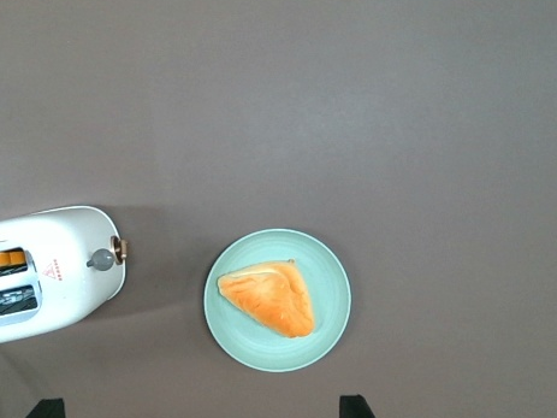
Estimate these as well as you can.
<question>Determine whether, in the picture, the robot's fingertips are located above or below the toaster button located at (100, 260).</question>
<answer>Below.</answer>
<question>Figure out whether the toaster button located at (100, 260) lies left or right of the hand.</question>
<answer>Left.</answer>
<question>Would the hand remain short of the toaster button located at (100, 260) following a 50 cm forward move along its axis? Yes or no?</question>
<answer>No.</answer>
